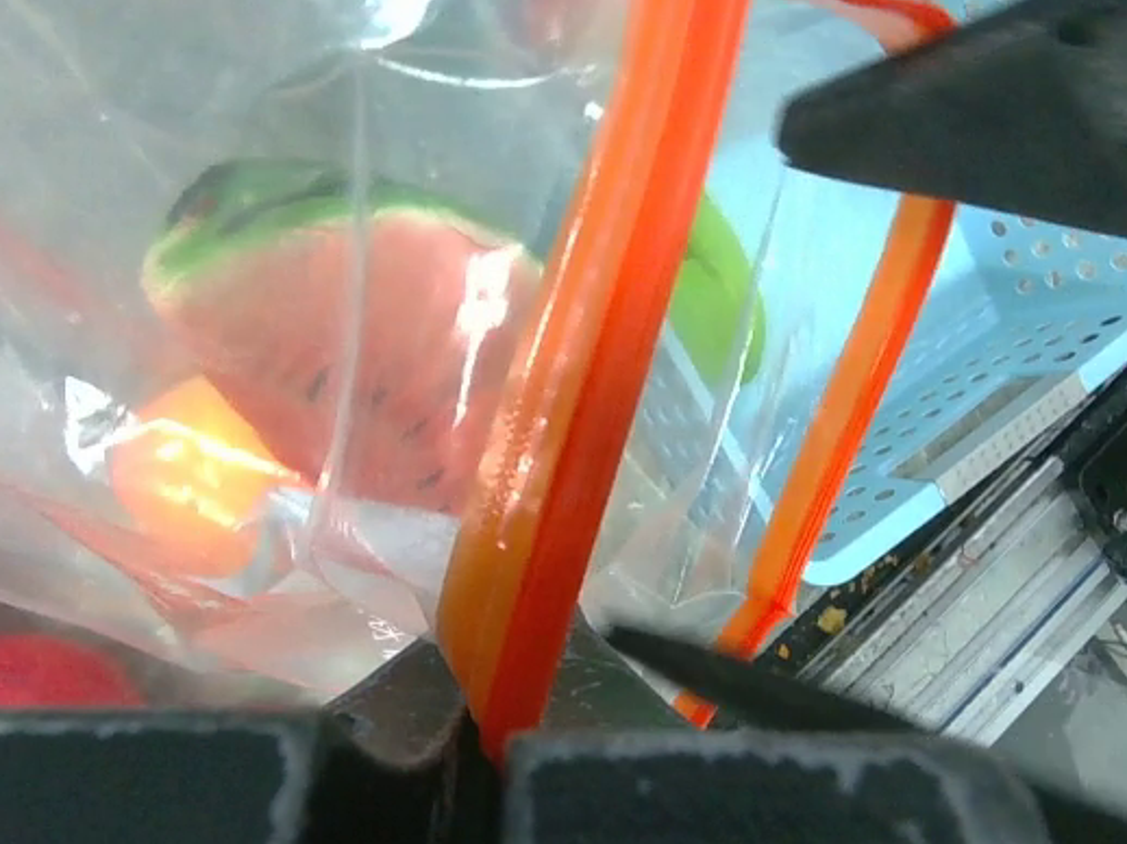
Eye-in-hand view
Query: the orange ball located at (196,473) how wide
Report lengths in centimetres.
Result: 6.3 cm
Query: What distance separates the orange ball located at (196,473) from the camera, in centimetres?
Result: 29.8 cm
